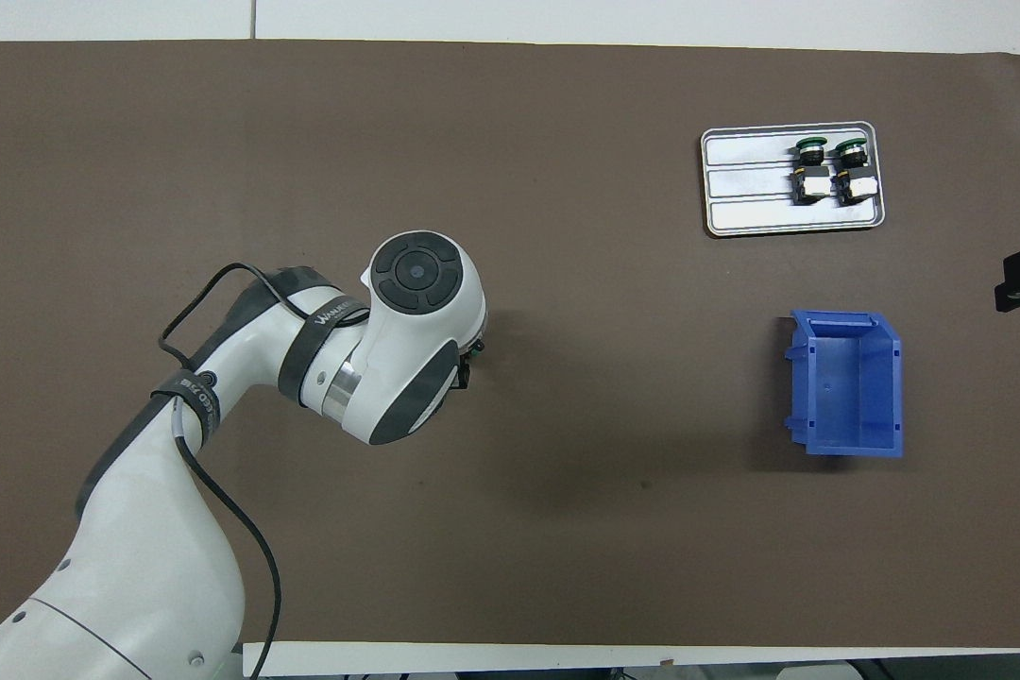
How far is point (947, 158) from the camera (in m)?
0.879
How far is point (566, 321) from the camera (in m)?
0.854
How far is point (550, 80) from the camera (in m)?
0.883
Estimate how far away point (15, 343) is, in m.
0.849
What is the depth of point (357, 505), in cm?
83.7
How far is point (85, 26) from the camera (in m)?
0.889
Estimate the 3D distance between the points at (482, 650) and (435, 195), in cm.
59.4
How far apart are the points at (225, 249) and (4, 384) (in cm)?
33.5
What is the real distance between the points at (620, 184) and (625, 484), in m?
0.399
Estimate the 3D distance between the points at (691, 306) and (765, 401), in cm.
15.7
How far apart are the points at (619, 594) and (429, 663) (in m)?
0.255
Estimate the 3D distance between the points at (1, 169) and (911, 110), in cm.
124.1
